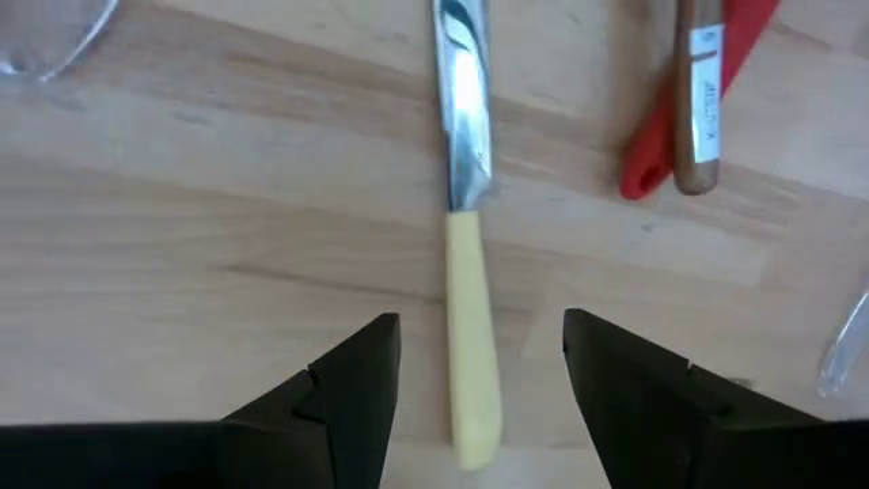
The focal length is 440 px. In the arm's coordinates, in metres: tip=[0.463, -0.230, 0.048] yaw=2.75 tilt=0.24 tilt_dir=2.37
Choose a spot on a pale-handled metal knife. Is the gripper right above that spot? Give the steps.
Pale-handled metal knife: pixel (466, 262)
Where the gripper would land: (436, 247)
Error right in the picture ≈ 0.010 m
Error up in the picture ≈ -0.007 m
Picture right, in the arm's axes = (cos(yaw), sin(yaw)) = (cos(2.75), sin(2.75)) = (-0.924, 0.382)
Picture up, in the arm's axes = (-sin(yaw), cos(yaw)) = (-0.382, -0.924)
Move = error right × picture right + error up × picture up = 0.010 × (-0.924, 0.382) + (-0.007) × (-0.382, -0.924) = (-0.007, 0.010) m
Target = tip + move = (0.463, -0.230) + (-0.007, 0.010) = (0.456, -0.220) m
Distance to move = √((-0.007)² + 0.010²) = 0.012 m
Lined up (within 0.02 m)? 0.012 < 0.02, so yes
